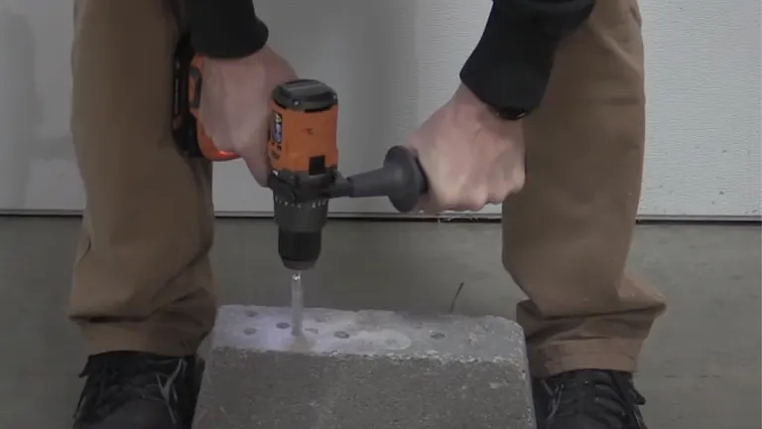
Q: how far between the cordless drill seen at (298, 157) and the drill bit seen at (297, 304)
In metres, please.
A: 0.19 m
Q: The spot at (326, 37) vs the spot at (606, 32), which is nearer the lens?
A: the spot at (606, 32)
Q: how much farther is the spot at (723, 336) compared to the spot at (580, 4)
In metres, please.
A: 0.64 m
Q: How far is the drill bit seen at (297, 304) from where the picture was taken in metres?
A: 1.73 m
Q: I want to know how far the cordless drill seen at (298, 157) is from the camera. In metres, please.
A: 1.62 m
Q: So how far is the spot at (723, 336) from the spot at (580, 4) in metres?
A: 0.80 m
